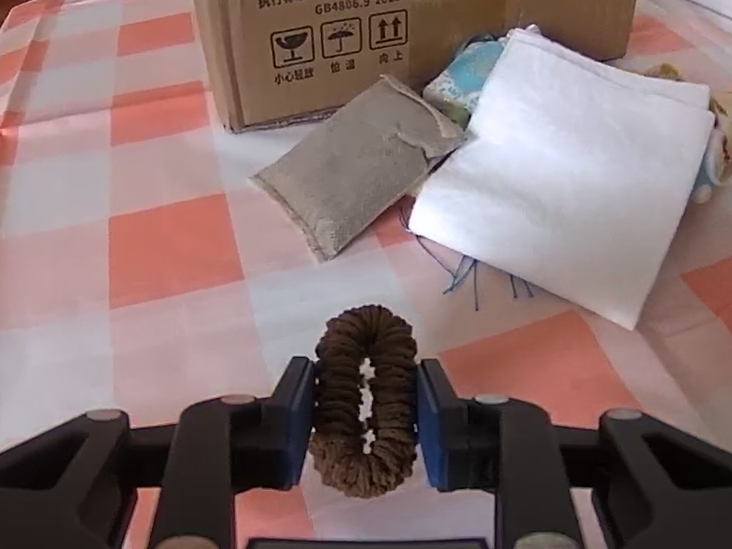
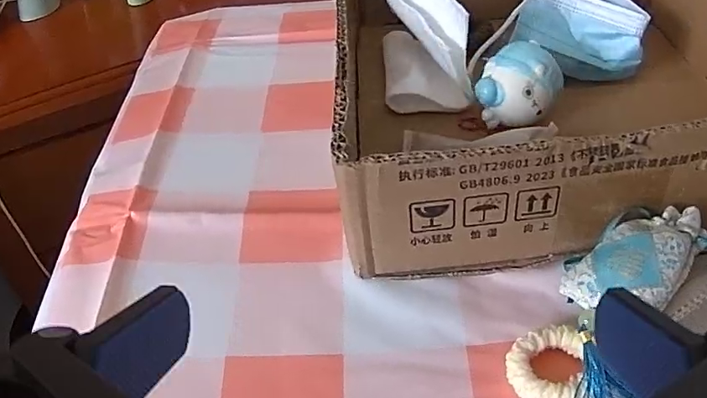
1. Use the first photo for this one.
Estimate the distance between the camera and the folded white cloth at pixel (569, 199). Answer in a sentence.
The picture puts the folded white cloth at pixel (569, 199) at a depth of 216 mm.
